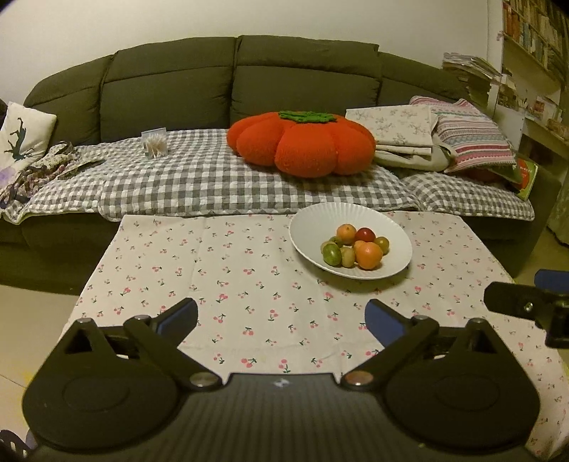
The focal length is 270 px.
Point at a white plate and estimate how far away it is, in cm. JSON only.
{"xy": [313, 225], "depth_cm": 47.2}
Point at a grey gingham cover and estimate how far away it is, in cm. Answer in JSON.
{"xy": [437, 191], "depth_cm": 59.8}
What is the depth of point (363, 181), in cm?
59.4
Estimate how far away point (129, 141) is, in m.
0.83
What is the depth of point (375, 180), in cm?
60.5
